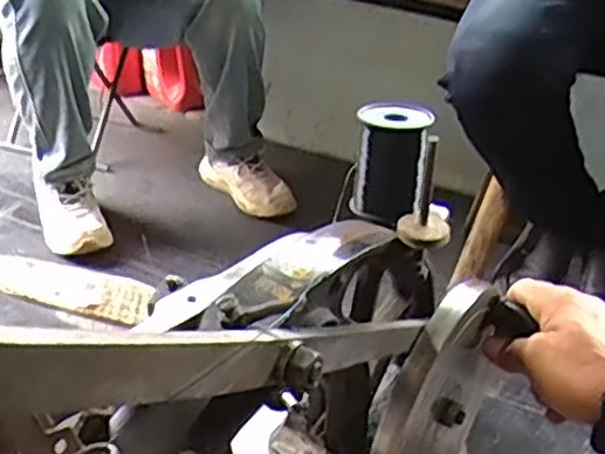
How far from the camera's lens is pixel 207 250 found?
1400 millimetres

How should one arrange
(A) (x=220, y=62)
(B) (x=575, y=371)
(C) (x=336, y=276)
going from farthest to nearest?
(A) (x=220, y=62)
(B) (x=575, y=371)
(C) (x=336, y=276)

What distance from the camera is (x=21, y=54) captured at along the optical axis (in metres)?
1.166

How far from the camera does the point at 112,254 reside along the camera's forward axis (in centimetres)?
131.9

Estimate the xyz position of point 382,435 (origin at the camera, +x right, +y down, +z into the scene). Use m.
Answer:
(0.046, 0.120, 0.446)

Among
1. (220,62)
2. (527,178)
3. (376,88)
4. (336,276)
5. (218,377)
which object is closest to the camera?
(218,377)

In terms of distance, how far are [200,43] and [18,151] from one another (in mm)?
478

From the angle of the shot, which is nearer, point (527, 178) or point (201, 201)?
point (527, 178)

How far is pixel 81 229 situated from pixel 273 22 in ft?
1.944

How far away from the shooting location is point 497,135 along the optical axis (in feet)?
2.994

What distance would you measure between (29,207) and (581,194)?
911 millimetres

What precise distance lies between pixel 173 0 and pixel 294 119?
44.1cm

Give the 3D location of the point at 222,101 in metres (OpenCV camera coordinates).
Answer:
(-0.134, -0.212, 1.341)

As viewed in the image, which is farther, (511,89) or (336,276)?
(511,89)

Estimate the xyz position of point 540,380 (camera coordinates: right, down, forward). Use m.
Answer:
(0.139, 0.090, 0.450)

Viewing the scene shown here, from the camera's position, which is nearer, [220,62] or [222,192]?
[220,62]

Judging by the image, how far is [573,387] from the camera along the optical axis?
1.406 feet

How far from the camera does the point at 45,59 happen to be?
1.159 metres

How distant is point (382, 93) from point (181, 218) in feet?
1.410

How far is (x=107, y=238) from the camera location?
129.8cm

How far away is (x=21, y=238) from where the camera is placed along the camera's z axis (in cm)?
133.5

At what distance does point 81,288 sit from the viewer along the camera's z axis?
1195 mm

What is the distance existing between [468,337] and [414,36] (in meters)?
0.898
